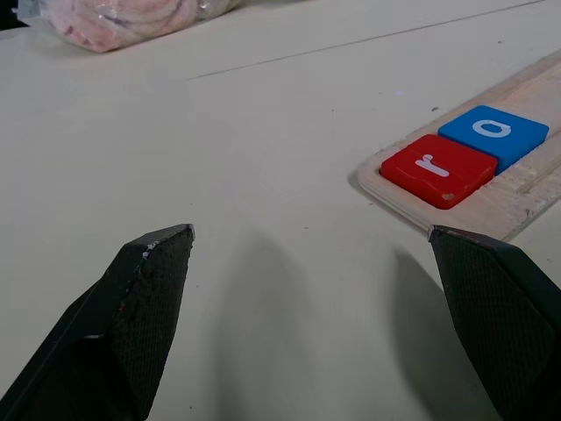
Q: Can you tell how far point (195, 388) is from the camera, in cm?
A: 9.4
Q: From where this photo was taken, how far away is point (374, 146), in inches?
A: 6.4
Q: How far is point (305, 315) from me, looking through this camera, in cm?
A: 10.6
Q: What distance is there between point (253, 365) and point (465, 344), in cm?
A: 5.5
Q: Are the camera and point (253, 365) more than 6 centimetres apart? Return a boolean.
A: True
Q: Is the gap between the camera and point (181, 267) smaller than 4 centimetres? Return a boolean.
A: False
